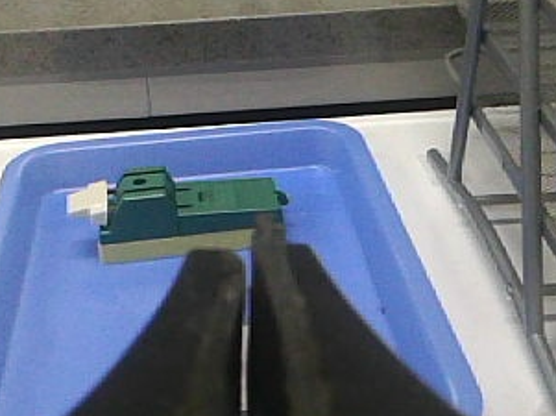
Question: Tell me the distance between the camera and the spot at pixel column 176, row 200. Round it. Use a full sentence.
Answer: The scene depth at the spot at pixel column 176, row 200 is 58 cm.

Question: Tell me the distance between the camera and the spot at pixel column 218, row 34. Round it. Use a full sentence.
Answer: The scene depth at the spot at pixel column 218, row 34 is 71 cm.

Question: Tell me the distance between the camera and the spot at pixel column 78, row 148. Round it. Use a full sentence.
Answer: The scene depth at the spot at pixel column 78, row 148 is 66 cm.

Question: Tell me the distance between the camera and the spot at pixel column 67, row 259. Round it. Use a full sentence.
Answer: The scene depth at the spot at pixel column 67, row 259 is 59 cm.

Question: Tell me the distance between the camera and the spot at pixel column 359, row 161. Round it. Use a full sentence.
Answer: The scene depth at the spot at pixel column 359, row 161 is 63 cm.

